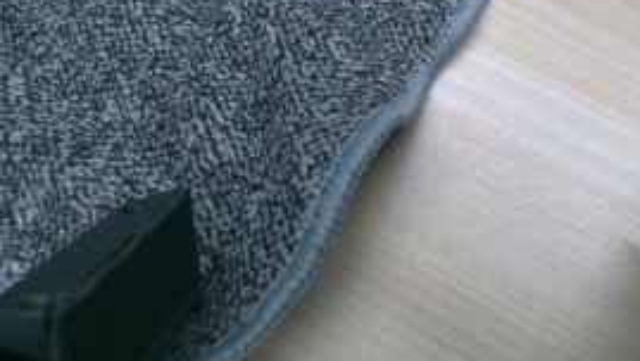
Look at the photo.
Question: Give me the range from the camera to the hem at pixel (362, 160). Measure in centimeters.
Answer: Approximately 9.6 cm.

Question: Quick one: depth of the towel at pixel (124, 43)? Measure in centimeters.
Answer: 11.1 cm.

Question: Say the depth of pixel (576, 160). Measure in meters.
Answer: Approximately 0.104 m.

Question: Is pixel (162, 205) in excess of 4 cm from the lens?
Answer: yes

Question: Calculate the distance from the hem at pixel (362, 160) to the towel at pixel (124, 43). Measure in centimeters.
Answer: Around 5.5 cm, point to point.

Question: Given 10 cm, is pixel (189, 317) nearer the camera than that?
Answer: yes

